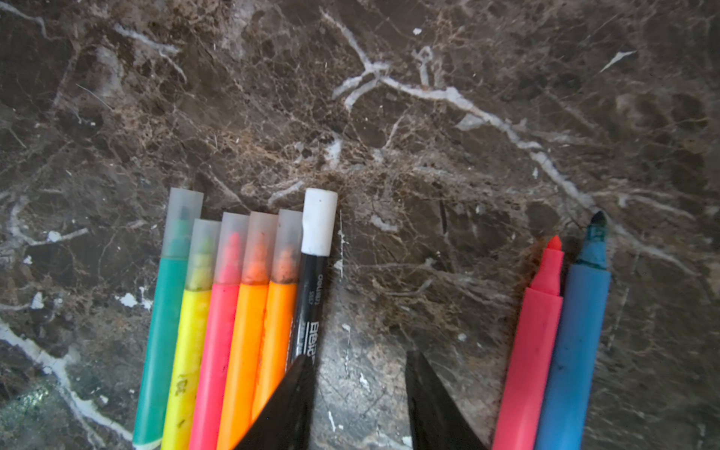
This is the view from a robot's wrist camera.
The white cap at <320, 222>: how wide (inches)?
I'd say 0.6 inches.

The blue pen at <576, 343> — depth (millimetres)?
Depth: 116 millimetres.

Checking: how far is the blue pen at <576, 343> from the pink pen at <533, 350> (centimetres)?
They're about 1.9 centimetres apart.

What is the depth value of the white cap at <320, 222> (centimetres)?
Estimated at 12.7 centimetres.

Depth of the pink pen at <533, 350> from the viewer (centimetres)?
Roughly 11.6 centimetres.

